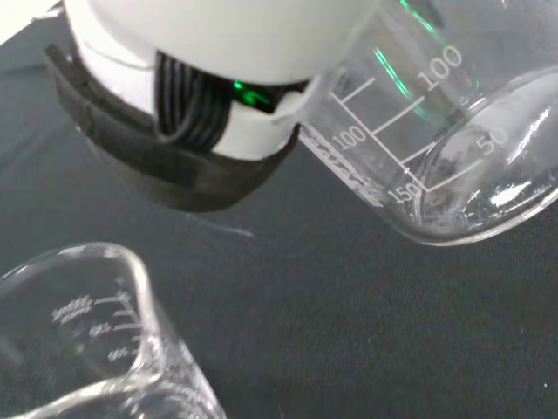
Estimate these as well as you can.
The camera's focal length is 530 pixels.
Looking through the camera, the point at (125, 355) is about 28.7 cm away.
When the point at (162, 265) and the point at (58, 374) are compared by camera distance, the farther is the point at (162, 265).
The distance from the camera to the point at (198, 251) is 33.5 cm.
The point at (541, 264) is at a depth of 26.4 cm.
